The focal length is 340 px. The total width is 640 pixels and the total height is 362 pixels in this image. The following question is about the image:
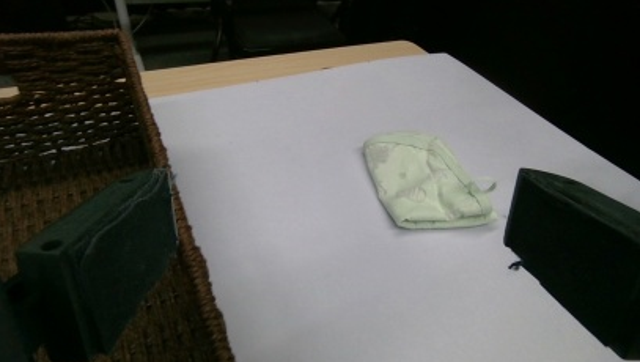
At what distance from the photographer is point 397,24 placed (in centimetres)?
148.4

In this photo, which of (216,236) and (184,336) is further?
(216,236)

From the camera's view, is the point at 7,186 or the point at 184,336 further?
the point at 7,186

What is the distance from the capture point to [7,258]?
0.830ft

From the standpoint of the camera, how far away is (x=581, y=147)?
0.510 metres

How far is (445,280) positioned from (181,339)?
0.733ft

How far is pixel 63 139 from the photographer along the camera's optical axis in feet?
1.047

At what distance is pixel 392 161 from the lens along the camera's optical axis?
0.384 m

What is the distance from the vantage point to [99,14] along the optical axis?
166.4cm

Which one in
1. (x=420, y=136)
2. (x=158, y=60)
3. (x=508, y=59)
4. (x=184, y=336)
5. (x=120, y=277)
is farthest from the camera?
(x=158, y=60)

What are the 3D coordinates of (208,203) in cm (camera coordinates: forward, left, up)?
(31.9, 10.4, -2.1)

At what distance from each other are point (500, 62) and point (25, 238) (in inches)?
47.59

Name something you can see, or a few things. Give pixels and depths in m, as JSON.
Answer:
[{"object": "cloth", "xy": [425, 180], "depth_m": 0.369}, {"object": "basket", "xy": [63, 132], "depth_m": 0.315}]

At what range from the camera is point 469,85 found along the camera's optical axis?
0.581m

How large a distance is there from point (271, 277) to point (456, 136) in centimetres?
33.0

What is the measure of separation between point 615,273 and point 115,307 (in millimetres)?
97

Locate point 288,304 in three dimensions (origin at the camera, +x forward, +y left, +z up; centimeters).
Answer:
(26.8, 2.5, -9.7)

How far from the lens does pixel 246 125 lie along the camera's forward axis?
15.96 inches
